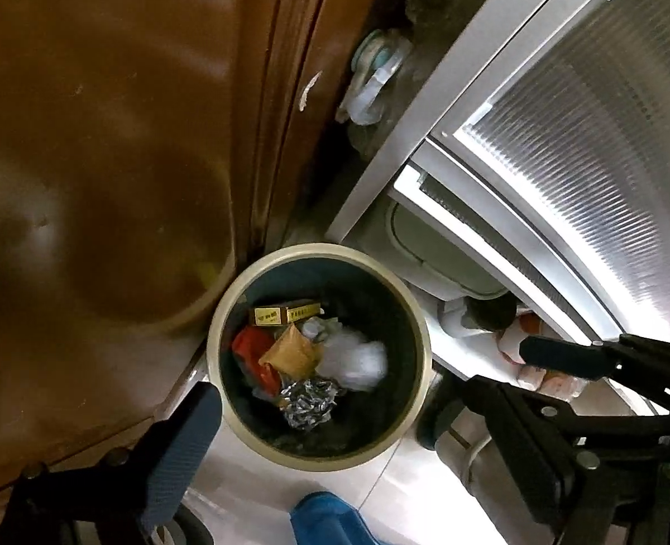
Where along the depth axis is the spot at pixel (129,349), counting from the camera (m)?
I'd estimate 0.18 m.
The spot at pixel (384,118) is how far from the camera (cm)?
Around 22 cm.
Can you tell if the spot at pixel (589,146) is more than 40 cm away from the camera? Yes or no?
no
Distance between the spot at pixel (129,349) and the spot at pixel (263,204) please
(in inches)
Straight line: 6 in.
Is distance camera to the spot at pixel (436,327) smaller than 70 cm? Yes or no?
yes
